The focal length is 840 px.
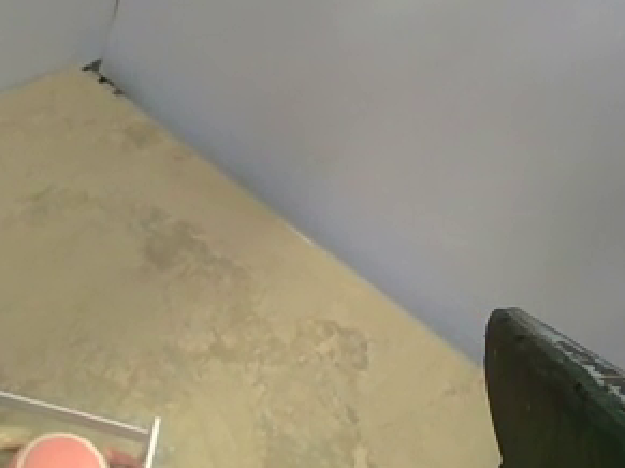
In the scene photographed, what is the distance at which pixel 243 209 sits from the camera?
1.001 metres

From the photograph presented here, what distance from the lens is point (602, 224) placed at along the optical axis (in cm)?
85.0

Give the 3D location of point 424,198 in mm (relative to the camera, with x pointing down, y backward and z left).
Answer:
(-41, -947, -125)

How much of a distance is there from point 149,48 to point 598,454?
1.052 m

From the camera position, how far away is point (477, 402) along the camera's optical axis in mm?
916

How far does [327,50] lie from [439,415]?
41.5 centimetres

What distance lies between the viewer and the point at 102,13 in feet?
3.514

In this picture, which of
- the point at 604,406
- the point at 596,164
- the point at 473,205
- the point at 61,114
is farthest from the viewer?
the point at 61,114

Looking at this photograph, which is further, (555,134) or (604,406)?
(555,134)

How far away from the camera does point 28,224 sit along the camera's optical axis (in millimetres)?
853

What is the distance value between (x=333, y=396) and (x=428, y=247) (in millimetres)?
221

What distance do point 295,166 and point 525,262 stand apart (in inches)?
11.65

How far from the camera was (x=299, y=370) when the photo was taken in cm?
85.3

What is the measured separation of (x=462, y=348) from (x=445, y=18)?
389 millimetres

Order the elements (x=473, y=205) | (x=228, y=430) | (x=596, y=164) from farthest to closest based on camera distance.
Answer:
(x=473, y=205), (x=596, y=164), (x=228, y=430)

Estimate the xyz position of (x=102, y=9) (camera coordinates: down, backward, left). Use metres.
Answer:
(-0.293, -1.064, 0.275)

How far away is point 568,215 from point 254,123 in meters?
0.391

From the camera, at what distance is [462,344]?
1005 millimetres

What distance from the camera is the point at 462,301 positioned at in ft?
3.202

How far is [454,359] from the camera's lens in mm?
950

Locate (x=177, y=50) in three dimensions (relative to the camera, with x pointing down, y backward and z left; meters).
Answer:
(-0.237, -1.060, 0.175)

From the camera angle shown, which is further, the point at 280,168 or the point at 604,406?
the point at 280,168

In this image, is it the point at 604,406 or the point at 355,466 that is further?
the point at 355,466
